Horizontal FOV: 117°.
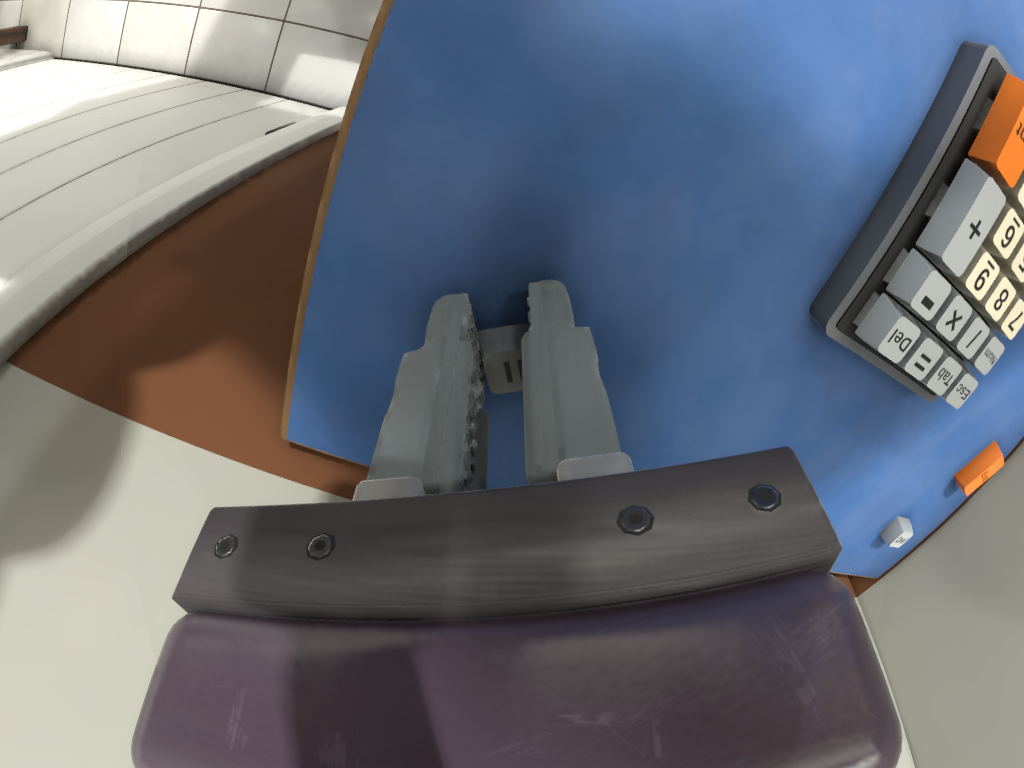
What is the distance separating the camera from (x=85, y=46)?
62.7 cm

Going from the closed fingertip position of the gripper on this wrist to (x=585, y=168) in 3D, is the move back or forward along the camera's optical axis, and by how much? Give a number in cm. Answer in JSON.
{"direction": "back", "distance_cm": 1.8}

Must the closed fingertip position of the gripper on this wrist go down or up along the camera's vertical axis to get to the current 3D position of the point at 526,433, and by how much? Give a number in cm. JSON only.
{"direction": "down", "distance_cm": 2.7}

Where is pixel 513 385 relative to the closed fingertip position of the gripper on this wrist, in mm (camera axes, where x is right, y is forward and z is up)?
(2, -1, -18)

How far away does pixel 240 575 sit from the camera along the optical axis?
2.43 inches

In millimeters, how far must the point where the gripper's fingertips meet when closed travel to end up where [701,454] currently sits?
109

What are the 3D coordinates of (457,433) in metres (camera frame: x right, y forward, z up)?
(-0.011, 0.097, -0.010)

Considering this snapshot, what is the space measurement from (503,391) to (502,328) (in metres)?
0.019

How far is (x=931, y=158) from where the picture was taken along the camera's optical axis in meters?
0.110

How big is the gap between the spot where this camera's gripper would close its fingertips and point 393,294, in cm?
4.0

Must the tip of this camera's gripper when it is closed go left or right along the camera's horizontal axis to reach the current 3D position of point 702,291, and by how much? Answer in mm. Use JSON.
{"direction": "right", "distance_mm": 66}

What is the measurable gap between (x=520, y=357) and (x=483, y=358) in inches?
0.43

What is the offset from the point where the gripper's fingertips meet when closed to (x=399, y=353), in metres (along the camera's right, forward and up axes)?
(-0.038, 0.021, -0.007)

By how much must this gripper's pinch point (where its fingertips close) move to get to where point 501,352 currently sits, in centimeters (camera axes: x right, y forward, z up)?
(-0.1, -0.8, -0.8)

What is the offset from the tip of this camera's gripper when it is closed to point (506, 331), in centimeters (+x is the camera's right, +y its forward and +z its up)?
(0.0, -0.2, -0.2)

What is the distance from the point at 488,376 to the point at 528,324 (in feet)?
0.066

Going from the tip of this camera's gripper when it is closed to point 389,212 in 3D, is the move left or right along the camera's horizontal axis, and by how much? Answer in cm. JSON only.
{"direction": "left", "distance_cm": 3.5}

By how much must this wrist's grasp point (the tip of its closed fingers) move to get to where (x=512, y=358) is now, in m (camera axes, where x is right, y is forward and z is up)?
(0.002, -0.007, -0.010)

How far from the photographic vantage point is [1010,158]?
0.089m

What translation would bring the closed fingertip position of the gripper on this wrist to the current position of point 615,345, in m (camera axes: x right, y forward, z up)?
(0.038, 0.019, -0.004)
